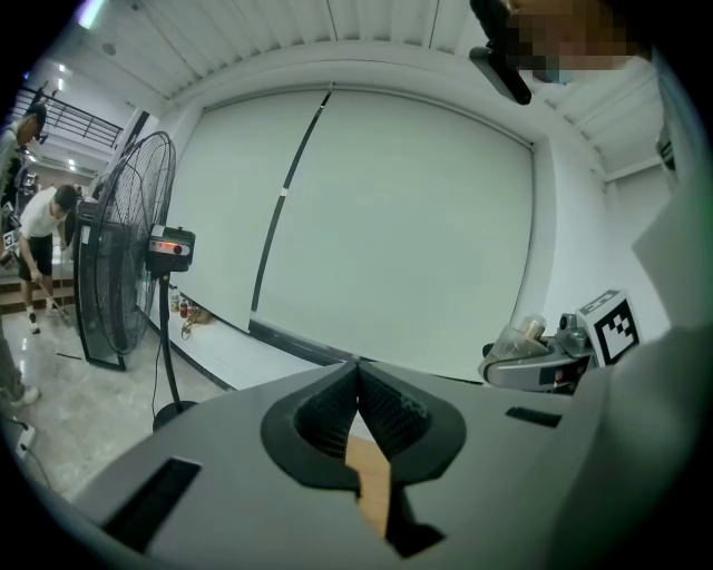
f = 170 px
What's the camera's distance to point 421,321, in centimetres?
93.0
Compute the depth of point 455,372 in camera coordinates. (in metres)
0.921
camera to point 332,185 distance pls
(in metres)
0.938
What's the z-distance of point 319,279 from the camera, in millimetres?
976
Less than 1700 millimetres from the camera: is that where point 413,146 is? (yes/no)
yes
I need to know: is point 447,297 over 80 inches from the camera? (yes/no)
no
